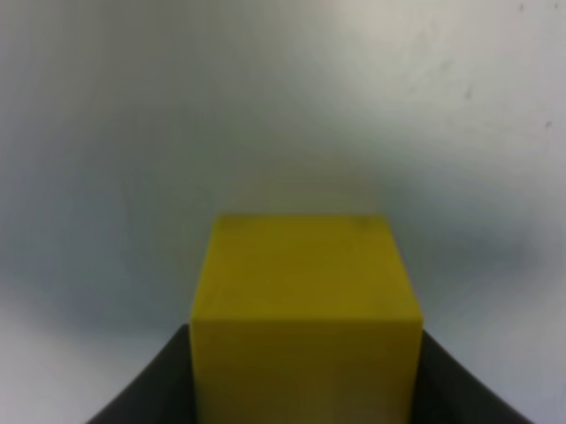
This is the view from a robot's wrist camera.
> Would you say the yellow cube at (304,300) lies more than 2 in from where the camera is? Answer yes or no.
yes
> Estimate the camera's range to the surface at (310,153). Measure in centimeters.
11.9 cm
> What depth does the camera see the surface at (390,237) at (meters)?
0.122 m
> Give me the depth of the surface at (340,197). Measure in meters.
0.125 m
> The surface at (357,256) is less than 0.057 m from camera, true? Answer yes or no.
no
